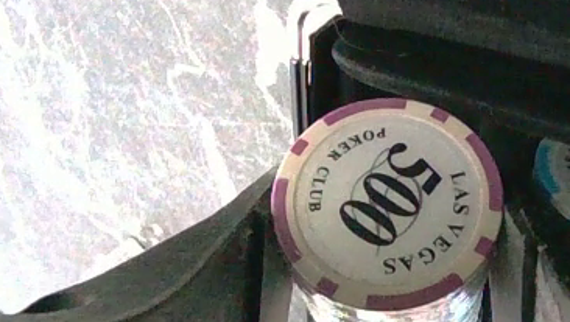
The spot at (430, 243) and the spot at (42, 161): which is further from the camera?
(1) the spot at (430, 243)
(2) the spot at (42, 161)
2
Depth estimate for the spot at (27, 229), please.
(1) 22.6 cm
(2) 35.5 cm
2
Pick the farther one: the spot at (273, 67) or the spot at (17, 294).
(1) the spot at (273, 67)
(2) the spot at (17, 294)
2
